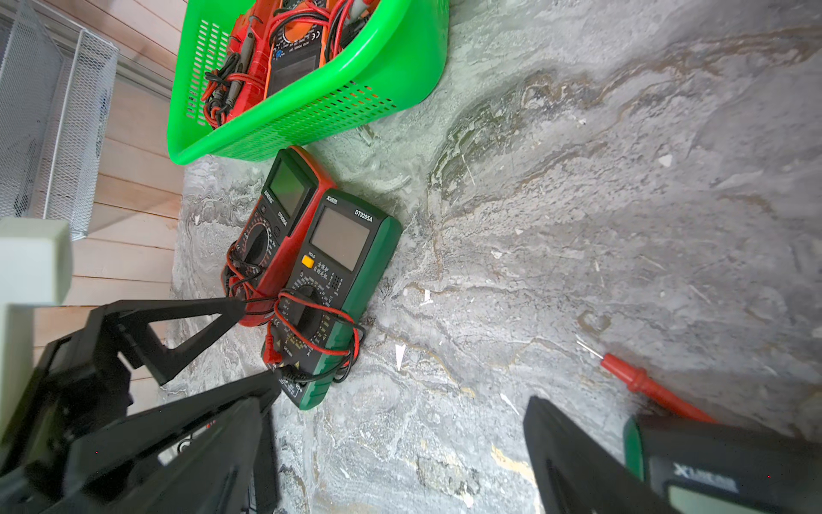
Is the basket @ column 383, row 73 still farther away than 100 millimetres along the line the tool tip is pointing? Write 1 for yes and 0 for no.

1

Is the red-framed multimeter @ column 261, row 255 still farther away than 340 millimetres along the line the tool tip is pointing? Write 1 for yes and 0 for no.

0

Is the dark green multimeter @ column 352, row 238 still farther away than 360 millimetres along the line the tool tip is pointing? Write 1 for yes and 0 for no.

0

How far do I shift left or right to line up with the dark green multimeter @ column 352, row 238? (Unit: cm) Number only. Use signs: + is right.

-3.7

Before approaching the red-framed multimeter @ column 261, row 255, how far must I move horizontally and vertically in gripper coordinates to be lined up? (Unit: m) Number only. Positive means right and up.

(-0.147, -0.054)

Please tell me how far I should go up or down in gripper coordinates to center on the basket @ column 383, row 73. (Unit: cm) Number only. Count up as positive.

10.3

